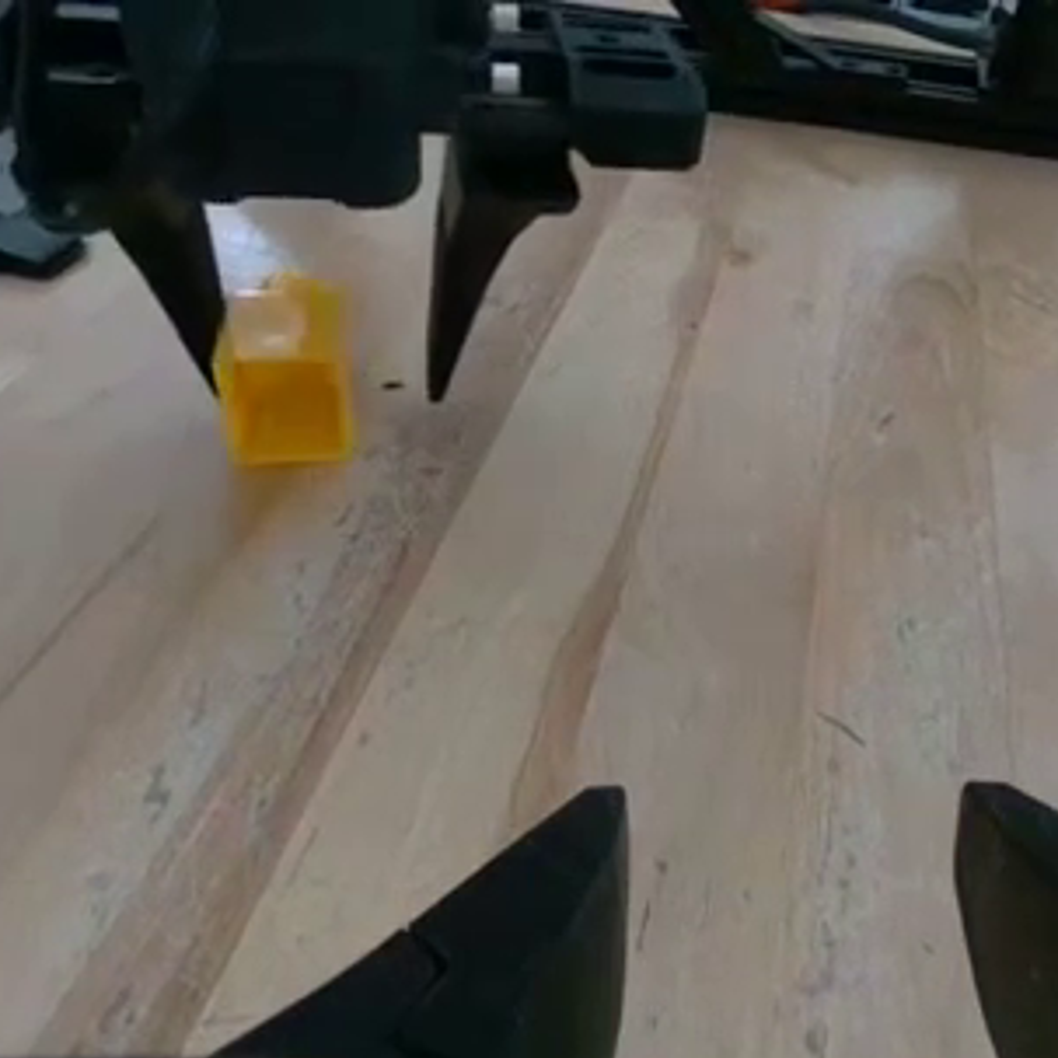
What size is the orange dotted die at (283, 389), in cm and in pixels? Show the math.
True size ≈ 5.0 cm
Edges: (274, 278), (290, 462)
Size in pixels = √((290 − 274)² + (462 − 278)²) = 185 px
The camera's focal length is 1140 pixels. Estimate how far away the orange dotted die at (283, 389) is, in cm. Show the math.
Depth = focal length × true size / size in pixels = 1140 × 5.0 / 185 = 30.8 cm
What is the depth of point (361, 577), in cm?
27.1
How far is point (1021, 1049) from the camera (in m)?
0.09
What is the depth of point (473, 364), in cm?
34.7
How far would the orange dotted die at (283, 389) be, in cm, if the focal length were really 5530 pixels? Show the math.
Depth = focal length × true size / size in pixels = 5530 × 5.0 / 185 = 149.5 cm
